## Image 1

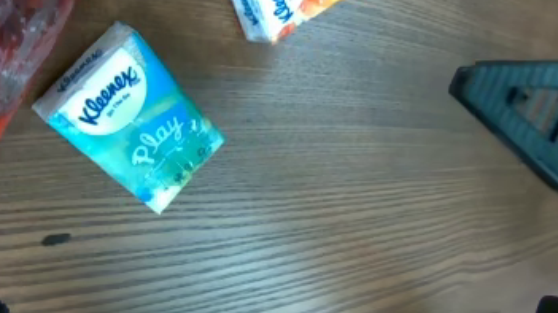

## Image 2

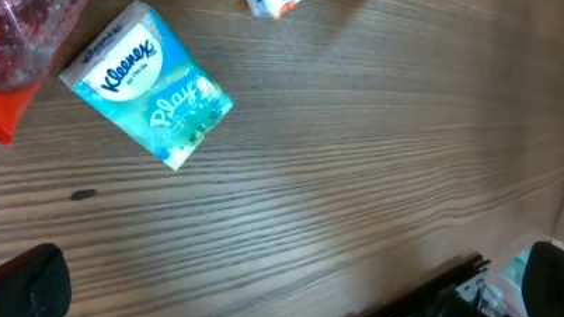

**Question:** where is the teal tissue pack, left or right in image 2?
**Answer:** left

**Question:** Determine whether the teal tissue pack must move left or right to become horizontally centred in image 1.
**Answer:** right

